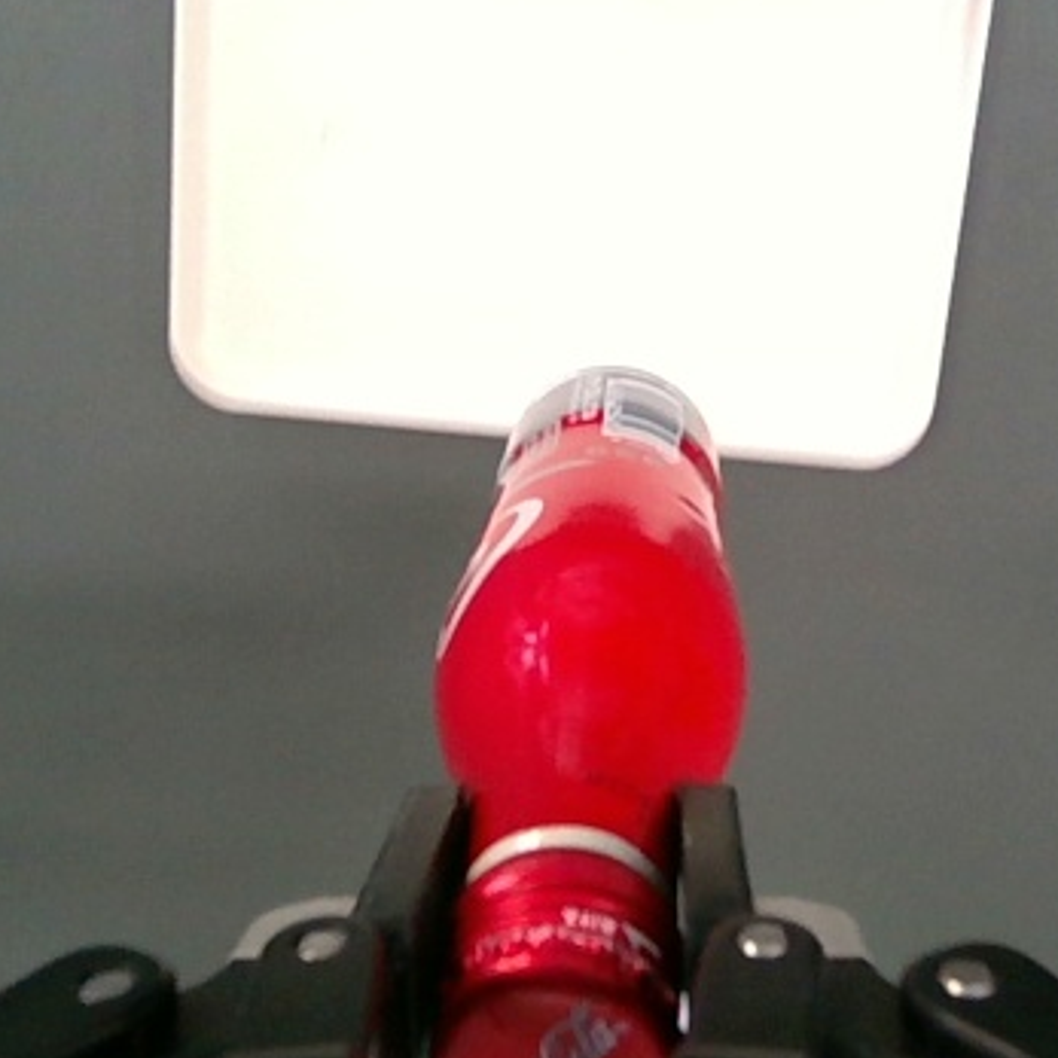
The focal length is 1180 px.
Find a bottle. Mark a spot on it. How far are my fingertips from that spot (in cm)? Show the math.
Where the fingertips would meet: pixel (557, 850), depth ≈ 15.5 cm
Bottle: pixel (593, 641), depth ≈ 16.0 cm
Forward = object depth - fingertip depth = 16.0 - 15.5 = 0.5 cm
Right of the fingertips ≈ 0.5 cm
Down from the fingertips ≈ -2.7 cm
Straight-line distance = sqrt(forward^2 + right^2 + down^2) = sqrt(0.5^2 + 0.5^2 + (-2.7)^2) = 2.8 cm
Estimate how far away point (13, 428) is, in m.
0.595
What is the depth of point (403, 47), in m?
0.559
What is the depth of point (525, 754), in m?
0.150
